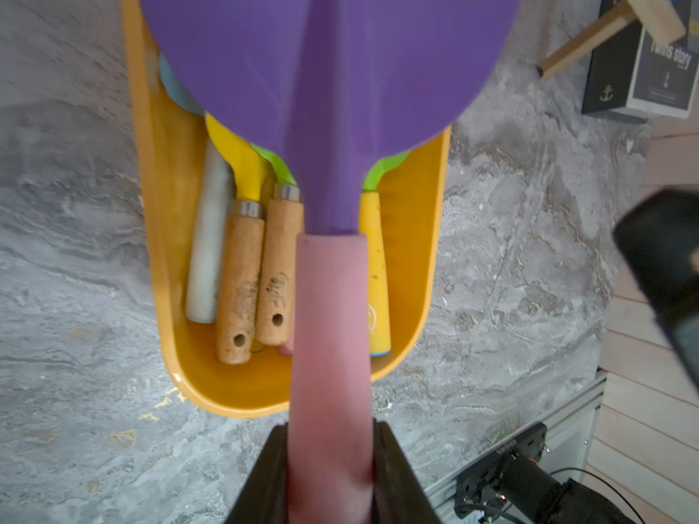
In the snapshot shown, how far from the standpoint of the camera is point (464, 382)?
0.365 metres

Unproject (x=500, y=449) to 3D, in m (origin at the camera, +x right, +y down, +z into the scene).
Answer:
(0.221, 0.260, 0.446)

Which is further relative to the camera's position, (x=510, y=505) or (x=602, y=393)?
(x=602, y=393)

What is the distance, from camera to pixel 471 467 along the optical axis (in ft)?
1.358

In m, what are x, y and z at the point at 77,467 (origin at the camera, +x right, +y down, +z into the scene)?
(-0.172, 0.121, 0.170)

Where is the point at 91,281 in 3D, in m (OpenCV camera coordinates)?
(-0.148, 0.011, 0.157)

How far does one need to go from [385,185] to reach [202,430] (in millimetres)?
214

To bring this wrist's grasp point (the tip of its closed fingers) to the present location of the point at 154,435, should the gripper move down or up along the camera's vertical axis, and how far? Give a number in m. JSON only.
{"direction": "down", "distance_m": 0.060}

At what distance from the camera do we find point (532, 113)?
32.5 centimetres

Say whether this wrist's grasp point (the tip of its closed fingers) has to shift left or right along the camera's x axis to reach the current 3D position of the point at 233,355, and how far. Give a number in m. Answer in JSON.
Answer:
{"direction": "left", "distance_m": 0.058}

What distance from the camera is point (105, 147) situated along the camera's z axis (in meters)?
0.149

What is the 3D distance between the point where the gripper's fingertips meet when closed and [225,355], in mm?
90

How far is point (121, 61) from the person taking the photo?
14.7 centimetres

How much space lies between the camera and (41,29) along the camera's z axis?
12.9 cm

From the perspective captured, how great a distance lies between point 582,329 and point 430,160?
0.481 m

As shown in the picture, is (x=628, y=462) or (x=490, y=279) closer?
(x=490, y=279)

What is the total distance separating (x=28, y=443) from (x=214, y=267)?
0.476 feet

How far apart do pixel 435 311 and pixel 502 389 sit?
19.6cm

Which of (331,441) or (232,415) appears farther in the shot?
(232,415)

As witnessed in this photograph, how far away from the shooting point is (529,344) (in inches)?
16.82

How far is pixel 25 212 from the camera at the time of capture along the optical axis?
13.7cm

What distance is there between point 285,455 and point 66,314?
6.52 inches

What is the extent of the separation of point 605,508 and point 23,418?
55.7 cm

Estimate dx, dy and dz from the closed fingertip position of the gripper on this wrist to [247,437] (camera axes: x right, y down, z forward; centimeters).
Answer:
(-7.5, 8.0, 13.4)

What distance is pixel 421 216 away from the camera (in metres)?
0.198

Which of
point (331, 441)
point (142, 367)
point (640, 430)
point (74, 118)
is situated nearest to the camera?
point (331, 441)

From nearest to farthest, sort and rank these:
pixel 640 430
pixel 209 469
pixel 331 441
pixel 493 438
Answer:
1. pixel 331 441
2. pixel 209 469
3. pixel 493 438
4. pixel 640 430
